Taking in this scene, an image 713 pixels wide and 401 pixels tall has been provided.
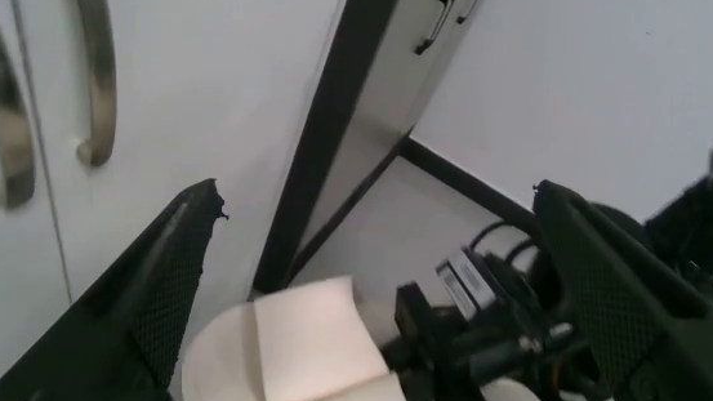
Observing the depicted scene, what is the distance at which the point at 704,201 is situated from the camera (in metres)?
0.274

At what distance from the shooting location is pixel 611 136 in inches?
40.60

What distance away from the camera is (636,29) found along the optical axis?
908 millimetres

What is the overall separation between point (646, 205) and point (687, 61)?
0.369 meters

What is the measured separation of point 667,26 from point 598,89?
17.1 cm

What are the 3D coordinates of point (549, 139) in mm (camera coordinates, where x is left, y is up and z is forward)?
(-493, 155, 1079)

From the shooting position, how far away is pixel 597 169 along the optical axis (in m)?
1.087

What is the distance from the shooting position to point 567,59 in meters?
0.979

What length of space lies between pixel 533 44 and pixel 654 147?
0.382 m

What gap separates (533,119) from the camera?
1065 millimetres

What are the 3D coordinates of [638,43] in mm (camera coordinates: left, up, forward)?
(-615, 342, 922)

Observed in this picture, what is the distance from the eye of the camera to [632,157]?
1036 mm

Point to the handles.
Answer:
[102,85]

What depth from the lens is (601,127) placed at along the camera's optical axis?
3.375 feet

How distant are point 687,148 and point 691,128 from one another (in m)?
0.053
